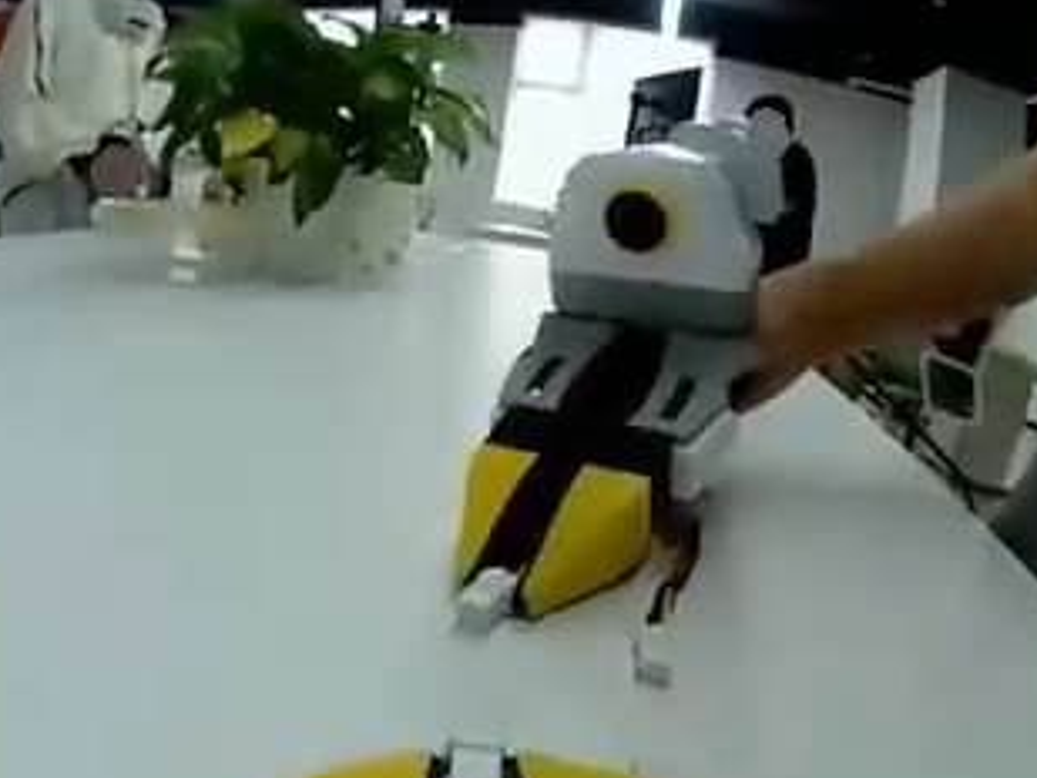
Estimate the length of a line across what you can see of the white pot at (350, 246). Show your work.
Real size ≈ 16.4 cm
Opposite edges: (256, 228), (414, 228)
Size in the image = 414 - 256 = 158 px
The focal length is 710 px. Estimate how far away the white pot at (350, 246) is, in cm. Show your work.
Depth = focal length × real size / size in the image = 710 × 16.4 / 158 = 73.7 cm
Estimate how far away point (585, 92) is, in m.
4.931
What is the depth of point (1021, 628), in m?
0.199
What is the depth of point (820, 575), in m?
0.230
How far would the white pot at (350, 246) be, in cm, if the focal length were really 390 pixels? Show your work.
Depth = focal length × real size / size in the image = 390 × 16.4 / 158 = 40.5 cm
